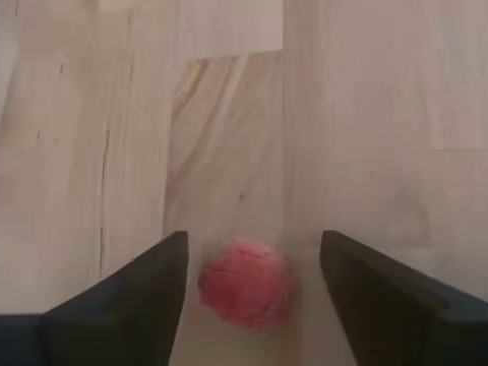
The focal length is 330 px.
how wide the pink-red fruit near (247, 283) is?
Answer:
28 mm.
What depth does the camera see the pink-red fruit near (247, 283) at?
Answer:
94 mm.
